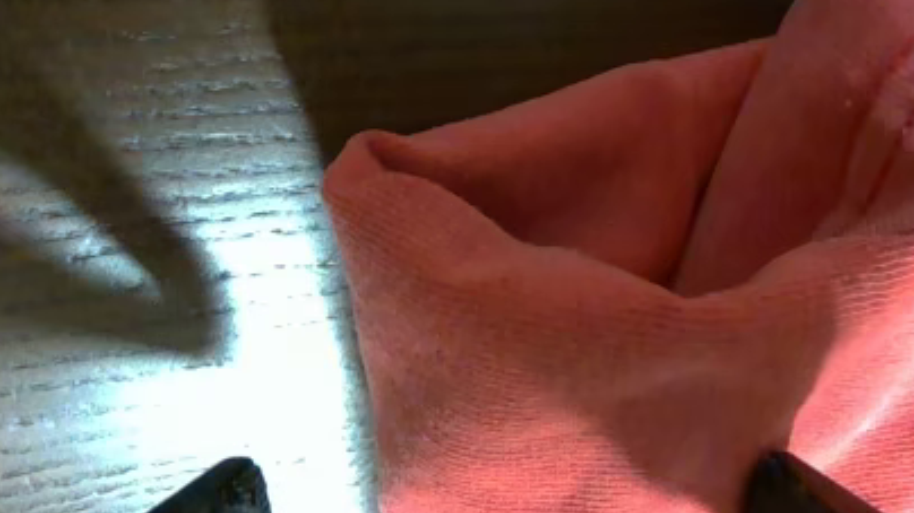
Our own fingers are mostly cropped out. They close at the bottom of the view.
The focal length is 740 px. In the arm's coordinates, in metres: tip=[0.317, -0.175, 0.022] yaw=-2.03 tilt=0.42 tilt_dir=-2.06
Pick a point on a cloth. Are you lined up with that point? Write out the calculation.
Cloth: pixel (838, 240)
Spot straight below the gripper: (504, 493)
Offset right in the picture ≈ 0.041 m
Offset up in the picture ≈ 0.032 m
Picture right, in the arm's axes = (cos(yaw), sin(yaw)) = (cos(-2.03), sin(-2.03)) = (-0.443, -0.896)
Picture up, in the arm's axes = (-sin(yaw), cos(yaw)) = (0.896, -0.443)
Move = offset right × picture right + offset up × picture up = 0.041 × (-0.443, -0.896) + 0.032 × (0.896, -0.443) = (0.011, -0.051) m
Goal = tip + move = (0.317, -0.175) + (0.011, -0.051) = (0.328, -0.226) m
Length of the move = √(0.011² + (-0.051)²) = 0.052 m
Lined up (within 0.02 m)? 0.052 ≥ 0.02, so no
